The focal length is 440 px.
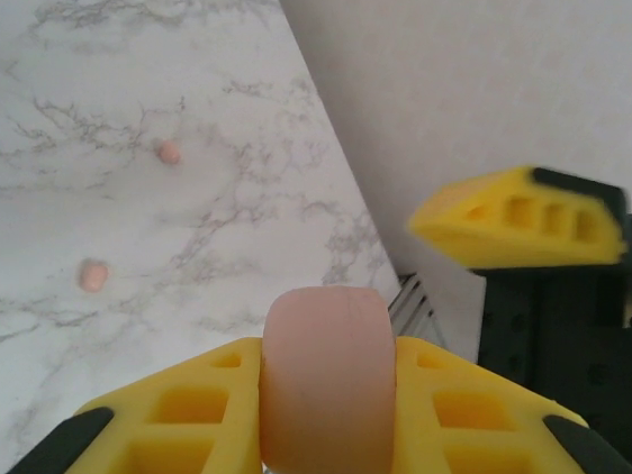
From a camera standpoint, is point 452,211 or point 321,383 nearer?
point 321,383

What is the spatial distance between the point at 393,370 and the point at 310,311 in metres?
0.018

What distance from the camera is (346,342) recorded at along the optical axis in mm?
78

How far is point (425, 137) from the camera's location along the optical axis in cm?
67.9

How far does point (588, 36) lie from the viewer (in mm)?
532

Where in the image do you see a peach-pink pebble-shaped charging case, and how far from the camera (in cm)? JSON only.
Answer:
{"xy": [327, 411], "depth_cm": 7.4}

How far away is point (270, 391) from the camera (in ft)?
0.250

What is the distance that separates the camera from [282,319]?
82 millimetres

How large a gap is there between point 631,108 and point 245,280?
51.8 cm

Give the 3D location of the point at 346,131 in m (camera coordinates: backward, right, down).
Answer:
(-0.740, 0.052, -0.178)

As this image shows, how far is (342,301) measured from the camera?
8.5 cm

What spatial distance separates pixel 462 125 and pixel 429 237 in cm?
56.2

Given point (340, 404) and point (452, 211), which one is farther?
point (452, 211)

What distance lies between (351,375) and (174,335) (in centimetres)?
33.2

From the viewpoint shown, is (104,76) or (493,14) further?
(493,14)

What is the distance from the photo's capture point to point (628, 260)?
0.450ft

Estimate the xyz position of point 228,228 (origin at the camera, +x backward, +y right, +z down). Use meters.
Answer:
(-0.455, -0.090, -0.009)

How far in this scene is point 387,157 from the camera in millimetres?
722
